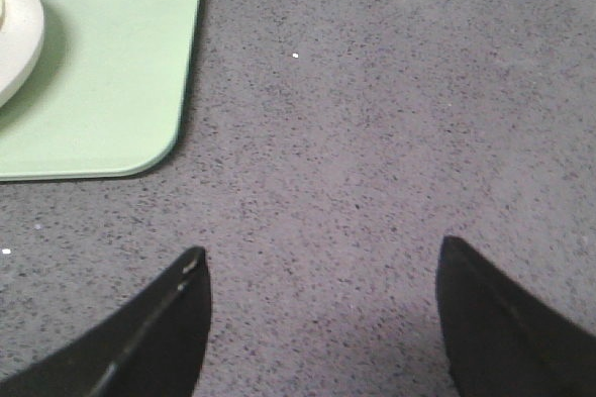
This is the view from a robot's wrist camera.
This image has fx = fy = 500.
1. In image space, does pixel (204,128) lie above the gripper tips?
Yes.
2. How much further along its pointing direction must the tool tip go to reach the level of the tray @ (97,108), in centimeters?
25.1 centimeters along the approach axis.
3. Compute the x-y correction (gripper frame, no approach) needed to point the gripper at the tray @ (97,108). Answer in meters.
You'd move 0.167 meters to the left and 0.034 meters down.
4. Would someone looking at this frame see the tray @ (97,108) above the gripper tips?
Yes.
